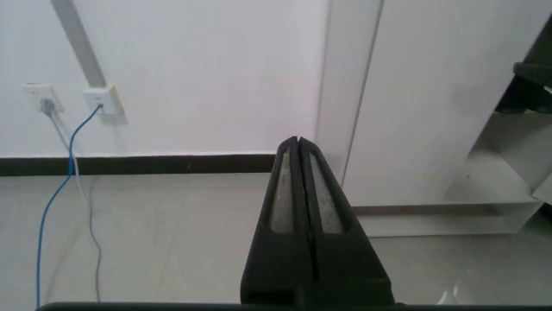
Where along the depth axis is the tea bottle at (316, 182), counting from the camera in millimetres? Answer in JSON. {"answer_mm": null}
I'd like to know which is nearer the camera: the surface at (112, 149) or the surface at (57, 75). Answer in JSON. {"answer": "surface at (57, 75)"}
